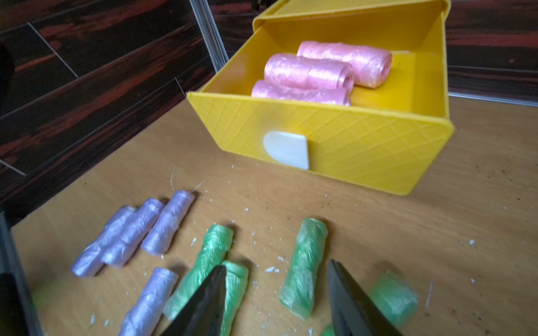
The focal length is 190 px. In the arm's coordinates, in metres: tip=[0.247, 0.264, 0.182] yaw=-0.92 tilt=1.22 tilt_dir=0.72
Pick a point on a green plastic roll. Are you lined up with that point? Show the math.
Green plastic roll: pixel (298, 287)
Where the gripper would land, going straight down: (299, 317)
Gap right in the image ≈ 0.002 m
Gap up in the image ≈ 0.024 m
Image right, in the arm's axes = (cos(yaw), sin(yaw)) = (cos(-0.92), sin(-0.92)) = (0.606, -0.796)
Image up, in the arm's axes = (-sin(yaw), cos(yaw)) = (0.796, 0.606)
Move = gap right × image right + gap up × image up = 0.002 × (0.606, -0.796) + 0.024 × (0.796, 0.606) = (0.020, 0.013) m
New position = tip + move = (0.247, 0.264) + (0.020, 0.013) = (0.267, 0.277) m
Length of the move = √(0.020² + 0.013²) = 0.024 m
Lined up (within 0.02 m)? 0.024 ≥ 0.02, so no
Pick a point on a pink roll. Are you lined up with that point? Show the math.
Pink roll: pixel (292, 71)
Where the gripper would land, going straight down: (299, 317)
Gap right in the image ≈ 0.023 m (measured parallel to the ground, though from here the point appears left of the landing spot)
Gap up in the image ≈ 0.184 m
Image right, in the arm's axes = (cos(yaw), sin(yaw)) = (cos(-0.92), sin(-0.92)) = (0.606, -0.796)
Image up, in the arm's axes = (-sin(yaw), cos(yaw)) = (0.796, 0.606)
Move = gap right × image right + gap up × image up = 0.023 × (0.606, -0.796) + 0.184 × (0.796, 0.606) = (0.160, 0.093) m
New position = tip + move = (0.247, 0.264) + (0.160, 0.093) = (0.407, 0.357) m
Length of the move = √(0.160² + 0.093²) = 0.185 m
Lined up (within 0.02 m)? 0.185 ≥ 0.02, so no
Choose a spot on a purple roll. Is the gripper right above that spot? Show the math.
Purple roll: pixel (155, 244)
Where the gripper would land, going straight down: (299, 317)
Gap right in the image ≈ -0.212 m
Gap up in the image ≈ 0.087 m
Image right, in the arm's axes = (cos(yaw), sin(yaw)) = (cos(-0.92), sin(-0.92)) = (0.606, -0.796)
Image up, in the arm's axes = (-sin(yaw), cos(yaw)) = (0.796, 0.606)
Move = gap right × image right + gap up × image up = -0.212 × (0.606, -0.796) + 0.087 × (0.796, 0.606) = (-0.059, 0.221) m
New position = tip + move = (0.247, 0.264) + (-0.059, 0.221) = (0.188, 0.485) m
Length of the move = √((-0.059)² + 0.221²) = 0.229 m
Lined up (within 0.02 m)? 0.229 ≥ 0.02, so no
